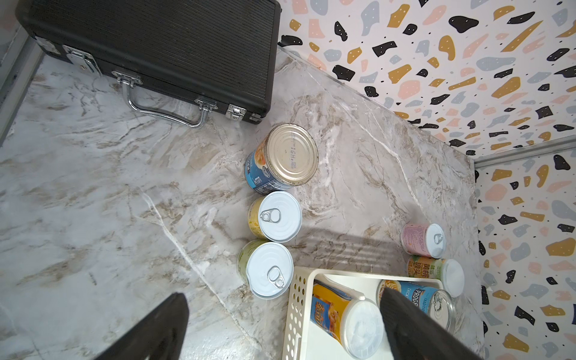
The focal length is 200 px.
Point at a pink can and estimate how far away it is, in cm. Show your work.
Pixel: (423, 239)
Endpoints: (423, 224), (423, 255)
Span in pixels = 255 - 224 = 31 px
True span: about 6.8 cm
Distance from the camera = focal length * true span / span in pixels = 200 * 6.8 / 31 = 43.9 cm
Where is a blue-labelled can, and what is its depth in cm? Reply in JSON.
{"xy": [280, 165], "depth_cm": 27.3}
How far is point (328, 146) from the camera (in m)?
0.452
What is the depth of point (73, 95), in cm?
27.5
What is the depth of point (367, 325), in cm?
25.3
